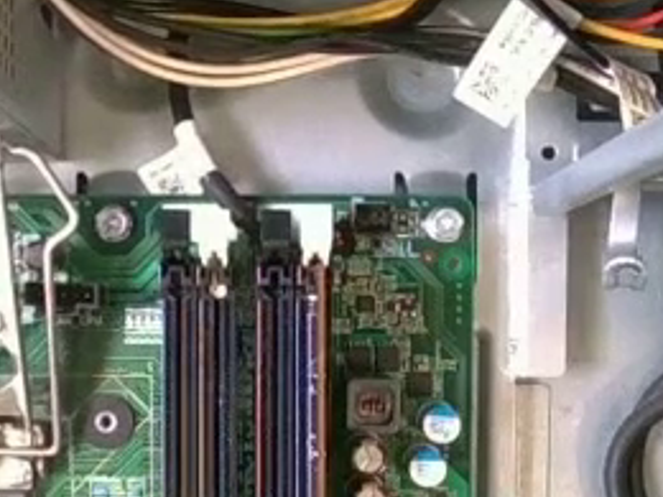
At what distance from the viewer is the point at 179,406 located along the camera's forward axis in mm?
212

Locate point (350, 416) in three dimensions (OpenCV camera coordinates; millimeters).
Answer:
(4, 36, 211)

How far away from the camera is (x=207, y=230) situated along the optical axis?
0.673 feet

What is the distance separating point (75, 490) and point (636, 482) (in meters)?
0.127

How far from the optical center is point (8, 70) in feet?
0.611

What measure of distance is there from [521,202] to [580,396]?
0.156 feet

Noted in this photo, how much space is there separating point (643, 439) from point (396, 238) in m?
0.074

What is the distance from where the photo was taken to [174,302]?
21.4 cm

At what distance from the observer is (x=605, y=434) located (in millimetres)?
237

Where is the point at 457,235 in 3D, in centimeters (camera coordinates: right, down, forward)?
(2.7, -0.2, 22.3)

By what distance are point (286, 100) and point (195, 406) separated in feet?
0.239

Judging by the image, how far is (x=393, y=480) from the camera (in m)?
0.214

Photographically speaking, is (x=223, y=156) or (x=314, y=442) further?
(x=223, y=156)

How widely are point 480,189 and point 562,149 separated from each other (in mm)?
20

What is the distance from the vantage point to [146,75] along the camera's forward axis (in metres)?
0.233

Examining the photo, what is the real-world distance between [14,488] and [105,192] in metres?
0.070

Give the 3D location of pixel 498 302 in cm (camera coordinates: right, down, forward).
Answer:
(3.7, 1.3, 23.1)

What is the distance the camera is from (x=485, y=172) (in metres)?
0.235

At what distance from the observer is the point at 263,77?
0.227m
